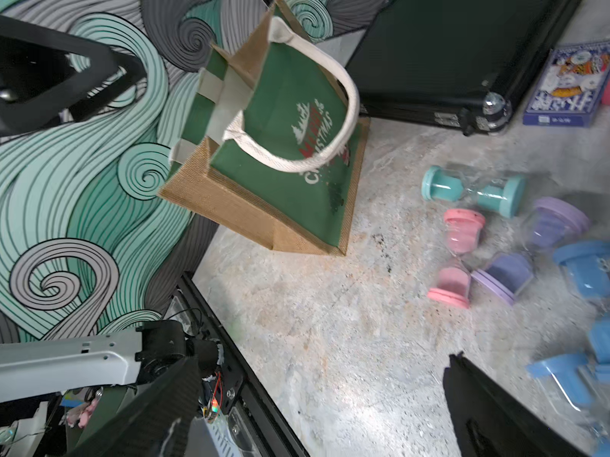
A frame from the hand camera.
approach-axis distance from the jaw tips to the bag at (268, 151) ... 234 millimetres
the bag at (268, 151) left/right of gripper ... Left
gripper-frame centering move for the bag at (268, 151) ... 54 millimetres left and 28 millimetres up
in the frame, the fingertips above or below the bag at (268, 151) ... Below
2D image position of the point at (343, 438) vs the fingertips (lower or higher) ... Lower
